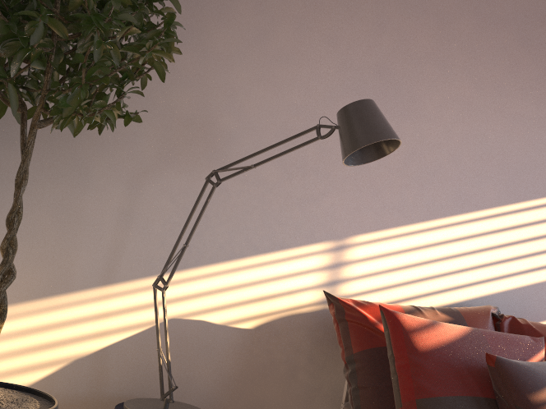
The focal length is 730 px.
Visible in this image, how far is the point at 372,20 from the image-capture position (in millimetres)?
2940

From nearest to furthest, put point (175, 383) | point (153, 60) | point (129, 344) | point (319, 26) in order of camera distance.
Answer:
point (153, 60) → point (175, 383) → point (129, 344) → point (319, 26)

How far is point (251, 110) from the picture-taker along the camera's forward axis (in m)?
2.82

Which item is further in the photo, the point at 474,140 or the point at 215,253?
the point at 474,140

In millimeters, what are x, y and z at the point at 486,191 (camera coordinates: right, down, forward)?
(897, -55, 3034)

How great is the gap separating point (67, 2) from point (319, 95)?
102 cm

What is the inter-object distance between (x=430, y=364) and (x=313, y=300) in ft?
2.25

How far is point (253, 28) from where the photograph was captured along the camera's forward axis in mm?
2835

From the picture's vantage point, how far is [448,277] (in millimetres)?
2987

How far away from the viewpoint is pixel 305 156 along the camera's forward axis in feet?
9.40

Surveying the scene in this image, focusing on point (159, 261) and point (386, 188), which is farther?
point (386, 188)

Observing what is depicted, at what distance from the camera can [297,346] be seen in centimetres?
284

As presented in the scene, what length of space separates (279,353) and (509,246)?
3.57 ft

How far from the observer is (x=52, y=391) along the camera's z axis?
8.65 ft

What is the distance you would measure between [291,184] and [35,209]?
941 mm

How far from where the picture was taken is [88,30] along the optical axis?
181 cm

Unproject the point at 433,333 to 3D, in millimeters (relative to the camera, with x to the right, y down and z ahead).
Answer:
(532, 427, 2358)

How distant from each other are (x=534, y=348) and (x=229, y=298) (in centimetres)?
116

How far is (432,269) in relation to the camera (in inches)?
117

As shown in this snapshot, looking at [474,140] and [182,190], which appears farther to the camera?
[474,140]

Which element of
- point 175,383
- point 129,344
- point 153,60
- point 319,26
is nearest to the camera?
point 153,60

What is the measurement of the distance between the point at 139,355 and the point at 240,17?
4.34 ft

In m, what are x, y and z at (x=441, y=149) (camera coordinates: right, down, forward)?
(0.70, -0.22, 2.99)
